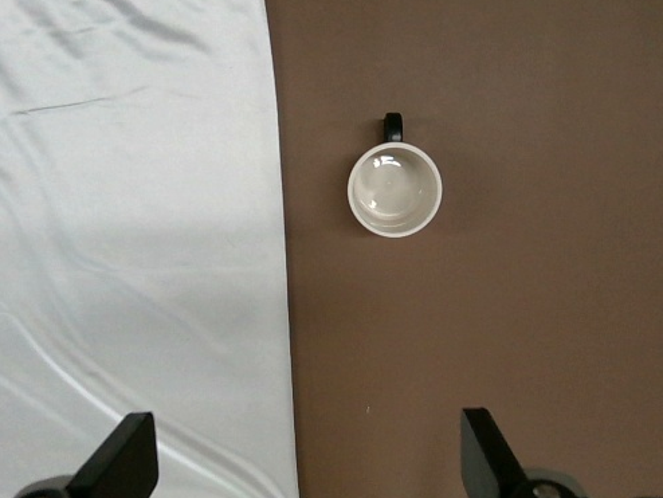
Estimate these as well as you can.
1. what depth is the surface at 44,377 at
0.66 meters.
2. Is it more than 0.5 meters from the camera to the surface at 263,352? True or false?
True.
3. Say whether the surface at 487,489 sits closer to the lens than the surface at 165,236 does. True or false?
True.
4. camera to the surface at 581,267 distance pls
0.61 meters.
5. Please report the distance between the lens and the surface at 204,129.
0.60 meters.
